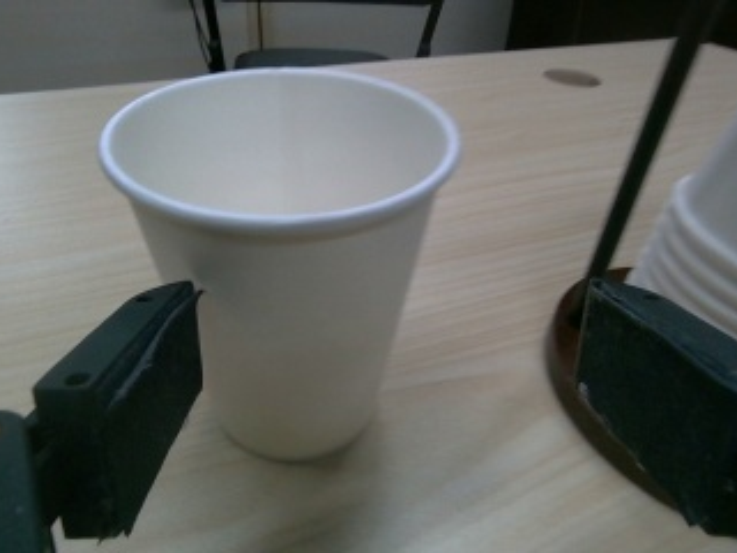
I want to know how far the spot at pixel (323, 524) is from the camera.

13.1 centimeters

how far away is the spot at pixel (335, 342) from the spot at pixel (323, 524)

5.6 centimeters

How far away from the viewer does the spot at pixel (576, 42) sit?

140.6 centimeters

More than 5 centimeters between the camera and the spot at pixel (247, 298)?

Yep

